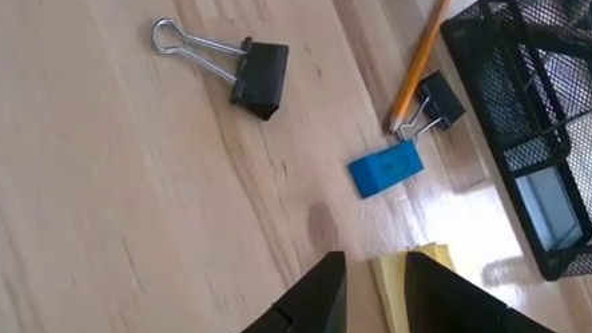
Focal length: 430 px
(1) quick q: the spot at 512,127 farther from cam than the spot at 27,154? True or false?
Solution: True
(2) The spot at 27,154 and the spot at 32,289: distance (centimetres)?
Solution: 4.1 cm
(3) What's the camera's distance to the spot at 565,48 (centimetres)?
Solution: 29.2 cm
